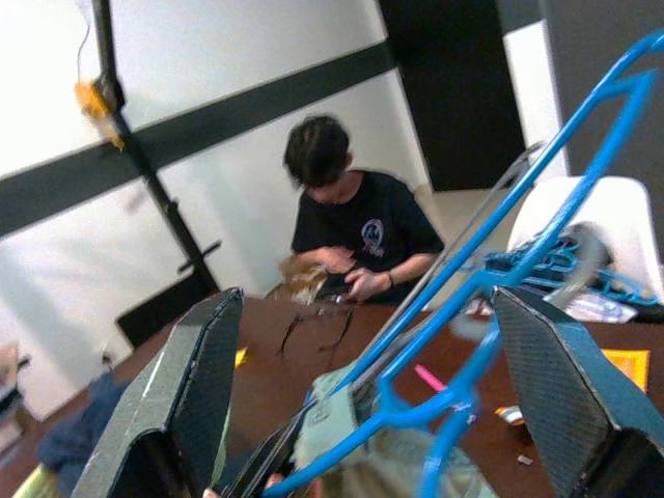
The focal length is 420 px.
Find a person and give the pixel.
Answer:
(348, 222)

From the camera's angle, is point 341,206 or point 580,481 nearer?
point 580,481

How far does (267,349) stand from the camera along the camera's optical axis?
95.3cm

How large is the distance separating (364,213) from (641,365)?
0.778 meters

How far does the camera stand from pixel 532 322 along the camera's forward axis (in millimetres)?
92

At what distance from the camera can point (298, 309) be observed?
1075 mm

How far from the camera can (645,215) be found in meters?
0.793

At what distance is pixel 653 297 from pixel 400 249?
1.989 ft

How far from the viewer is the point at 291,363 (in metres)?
0.846

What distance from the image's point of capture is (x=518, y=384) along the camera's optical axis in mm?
97

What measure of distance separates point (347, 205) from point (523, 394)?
1110 millimetres

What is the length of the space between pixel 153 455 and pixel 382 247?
3.799 feet

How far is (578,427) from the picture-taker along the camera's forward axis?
2.94 inches

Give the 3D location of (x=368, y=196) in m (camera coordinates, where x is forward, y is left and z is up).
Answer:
(1.188, -0.115, 0.129)

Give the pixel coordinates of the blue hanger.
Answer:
(480, 281)

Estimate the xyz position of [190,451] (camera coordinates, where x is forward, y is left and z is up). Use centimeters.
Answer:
(7.4, 2.4, -3.7)

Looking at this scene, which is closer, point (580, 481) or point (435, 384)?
point (580, 481)

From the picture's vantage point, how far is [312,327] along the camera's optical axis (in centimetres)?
95.0

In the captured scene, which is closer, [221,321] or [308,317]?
[221,321]
